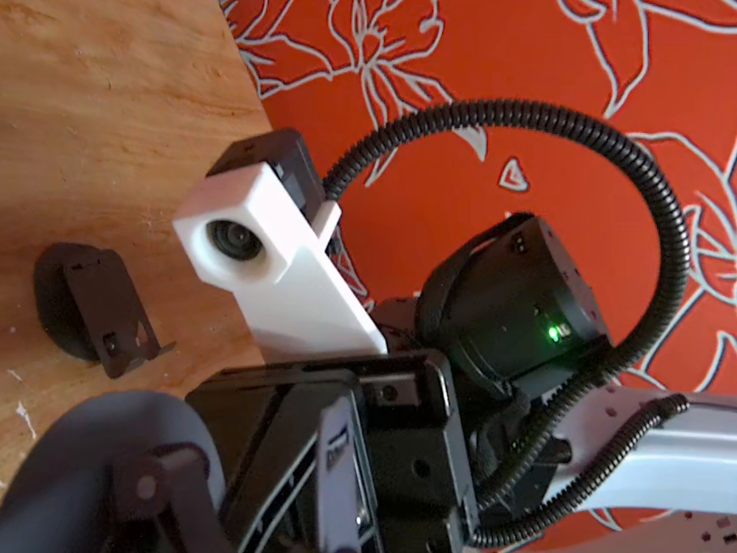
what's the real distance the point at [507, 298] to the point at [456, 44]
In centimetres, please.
The distance is about 59.4 cm.

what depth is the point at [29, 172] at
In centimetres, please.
Roughly 38.8 cm.

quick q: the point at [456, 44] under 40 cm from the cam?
No

